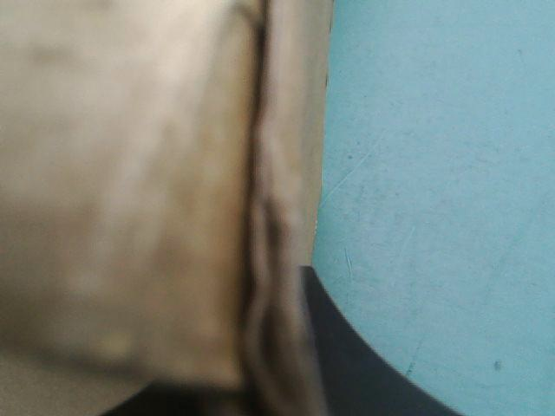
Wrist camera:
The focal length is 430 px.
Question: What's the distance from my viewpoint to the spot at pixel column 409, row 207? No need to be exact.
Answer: roughly 0.22 metres

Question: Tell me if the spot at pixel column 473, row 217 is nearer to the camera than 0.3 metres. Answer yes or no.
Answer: yes

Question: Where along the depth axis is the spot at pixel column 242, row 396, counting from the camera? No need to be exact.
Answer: roughly 0.06 metres

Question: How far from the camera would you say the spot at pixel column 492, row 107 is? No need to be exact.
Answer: roughly 0.23 metres

